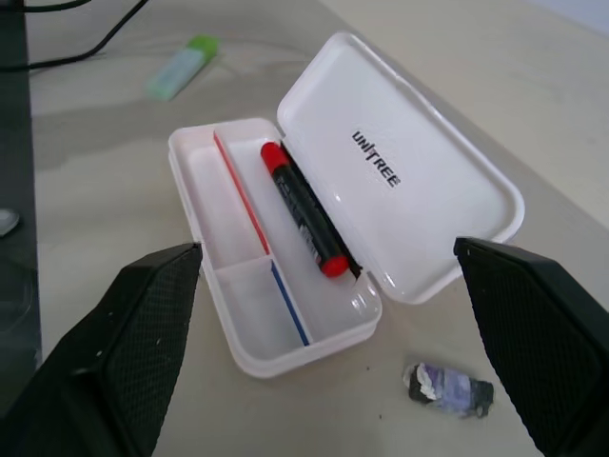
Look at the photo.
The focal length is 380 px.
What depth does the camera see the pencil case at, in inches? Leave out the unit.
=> 8.2
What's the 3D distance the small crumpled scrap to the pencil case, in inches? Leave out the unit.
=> 2.6
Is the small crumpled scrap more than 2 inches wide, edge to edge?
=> no
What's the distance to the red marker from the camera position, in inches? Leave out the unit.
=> 9.4
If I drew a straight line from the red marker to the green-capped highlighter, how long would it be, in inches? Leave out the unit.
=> 9.2
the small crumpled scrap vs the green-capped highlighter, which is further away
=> green-capped highlighter
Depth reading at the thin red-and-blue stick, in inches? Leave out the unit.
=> 9.3
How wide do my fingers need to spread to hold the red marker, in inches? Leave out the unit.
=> 0.6
